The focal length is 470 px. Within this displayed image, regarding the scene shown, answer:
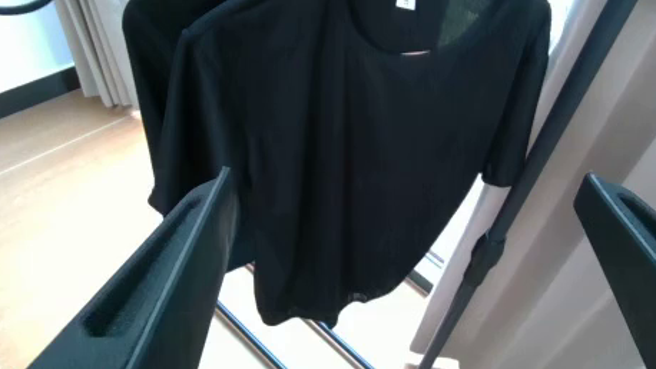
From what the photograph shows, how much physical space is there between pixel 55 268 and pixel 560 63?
4.727ft

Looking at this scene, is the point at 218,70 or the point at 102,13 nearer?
the point at 218,70

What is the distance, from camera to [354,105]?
0.496m

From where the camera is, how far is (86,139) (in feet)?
5.842

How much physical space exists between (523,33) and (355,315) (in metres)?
1.041

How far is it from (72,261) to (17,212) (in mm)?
282

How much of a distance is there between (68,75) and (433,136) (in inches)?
70.75

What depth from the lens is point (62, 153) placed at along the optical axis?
172.9 cm

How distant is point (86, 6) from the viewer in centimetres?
151.6

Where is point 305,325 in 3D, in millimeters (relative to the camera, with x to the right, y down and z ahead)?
(-60, 415, 1331)

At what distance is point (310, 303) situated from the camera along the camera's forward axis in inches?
28.94

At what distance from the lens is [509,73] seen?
1.649ft

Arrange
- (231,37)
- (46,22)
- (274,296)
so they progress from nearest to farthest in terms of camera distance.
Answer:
(231,37) < (274,296) < (46,22)

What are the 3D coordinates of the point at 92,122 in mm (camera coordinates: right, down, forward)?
(-881, -230, 1846)

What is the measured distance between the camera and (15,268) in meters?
1.406

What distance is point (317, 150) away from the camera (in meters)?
0.525

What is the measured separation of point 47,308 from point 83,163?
1.841 feet

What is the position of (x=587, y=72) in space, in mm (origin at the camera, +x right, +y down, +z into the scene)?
(178, -77, 301)

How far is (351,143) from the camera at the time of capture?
531mm

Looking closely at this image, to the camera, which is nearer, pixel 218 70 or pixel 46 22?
pixel 218 70

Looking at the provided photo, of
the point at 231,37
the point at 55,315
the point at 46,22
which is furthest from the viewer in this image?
the point at 46,22

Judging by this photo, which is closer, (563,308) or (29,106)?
(563,308)

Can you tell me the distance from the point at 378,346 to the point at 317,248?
0.763 m
